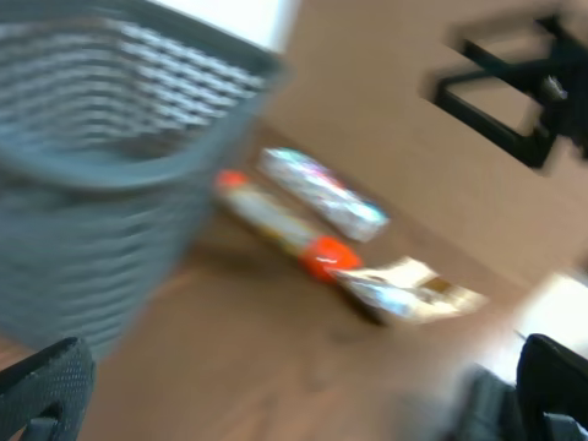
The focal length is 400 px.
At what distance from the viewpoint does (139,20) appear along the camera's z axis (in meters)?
0.54

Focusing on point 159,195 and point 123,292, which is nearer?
point 159,195

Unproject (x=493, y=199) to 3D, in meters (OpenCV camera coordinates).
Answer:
(0.418, -0.045, 0.847)

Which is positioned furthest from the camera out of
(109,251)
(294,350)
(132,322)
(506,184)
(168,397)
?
(506,184)

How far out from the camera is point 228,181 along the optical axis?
2.374ft

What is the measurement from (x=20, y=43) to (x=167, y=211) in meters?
0.31

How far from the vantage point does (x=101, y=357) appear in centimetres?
41.2

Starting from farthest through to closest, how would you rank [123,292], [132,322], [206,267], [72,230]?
[206,267], [132,322], [123,292], [72,230]

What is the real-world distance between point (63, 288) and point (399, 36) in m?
0.80

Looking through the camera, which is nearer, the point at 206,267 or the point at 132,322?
the point at 132,322

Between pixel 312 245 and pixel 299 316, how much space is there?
0.423 ft

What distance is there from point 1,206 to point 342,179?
2.631ft

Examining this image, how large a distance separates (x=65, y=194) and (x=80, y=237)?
0.140ft

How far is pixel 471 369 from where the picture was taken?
618 mm

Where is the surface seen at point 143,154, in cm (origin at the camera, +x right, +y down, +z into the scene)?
(-24.9, -10.9, 65.0)

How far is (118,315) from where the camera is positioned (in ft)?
1.23

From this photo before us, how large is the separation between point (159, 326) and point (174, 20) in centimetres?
40.9

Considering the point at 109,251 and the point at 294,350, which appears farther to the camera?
the point at 294,350

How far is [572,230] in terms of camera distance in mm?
793

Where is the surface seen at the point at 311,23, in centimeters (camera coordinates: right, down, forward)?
(4.1, -45.8, 92.4)

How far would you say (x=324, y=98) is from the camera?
96.5 cm

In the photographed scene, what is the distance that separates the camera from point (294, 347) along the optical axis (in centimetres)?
52.7

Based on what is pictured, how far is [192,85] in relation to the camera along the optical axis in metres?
0.58
